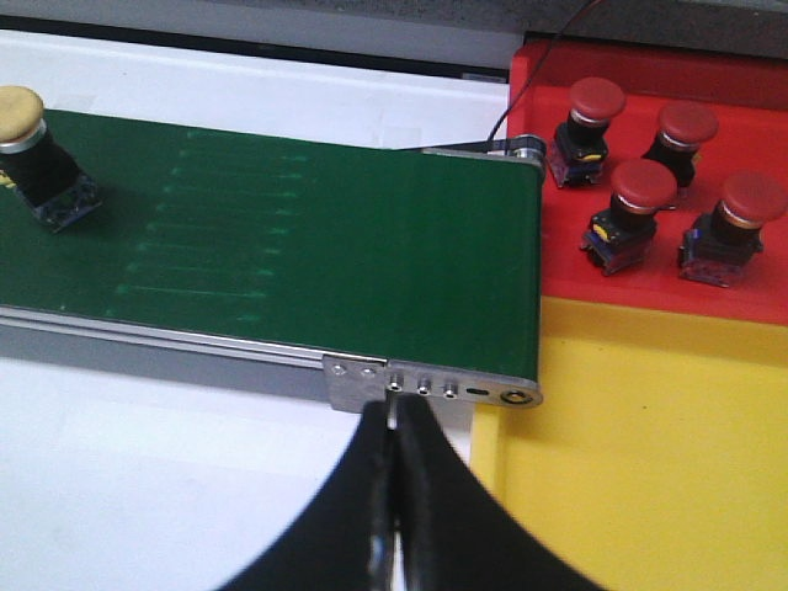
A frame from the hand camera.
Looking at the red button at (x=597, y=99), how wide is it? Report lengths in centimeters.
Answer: about 3 cm
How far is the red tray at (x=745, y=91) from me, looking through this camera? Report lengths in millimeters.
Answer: about 499 mm
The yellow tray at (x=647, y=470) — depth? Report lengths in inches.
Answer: about 14 in
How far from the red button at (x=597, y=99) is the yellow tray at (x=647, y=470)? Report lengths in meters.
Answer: about 0.24 m
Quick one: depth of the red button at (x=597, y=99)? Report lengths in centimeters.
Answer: about 40 cm
